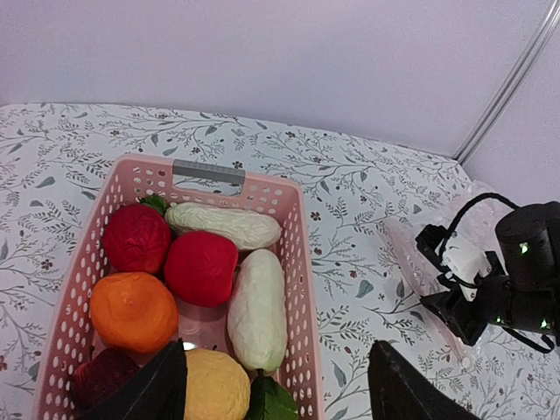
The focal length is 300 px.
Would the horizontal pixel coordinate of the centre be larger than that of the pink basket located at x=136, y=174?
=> Yes
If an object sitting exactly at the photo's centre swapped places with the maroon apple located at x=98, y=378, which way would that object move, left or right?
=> Left
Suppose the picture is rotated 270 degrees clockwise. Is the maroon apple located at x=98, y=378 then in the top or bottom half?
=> Bottom
